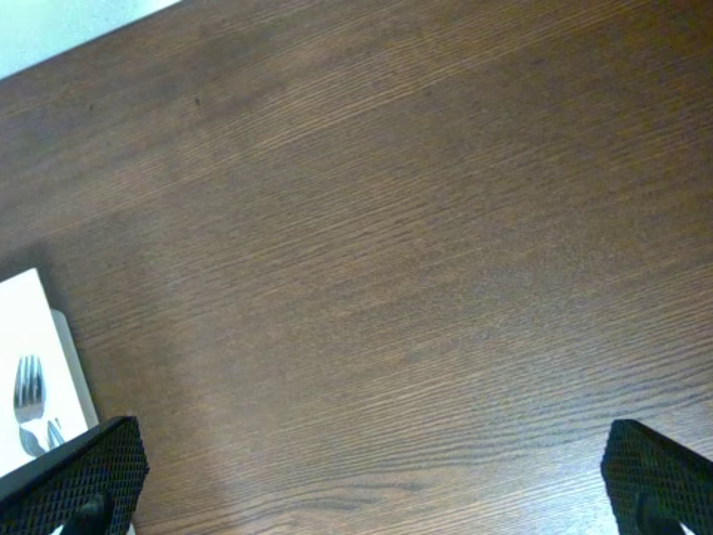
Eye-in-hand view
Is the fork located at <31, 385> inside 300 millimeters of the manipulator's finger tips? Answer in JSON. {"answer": false}
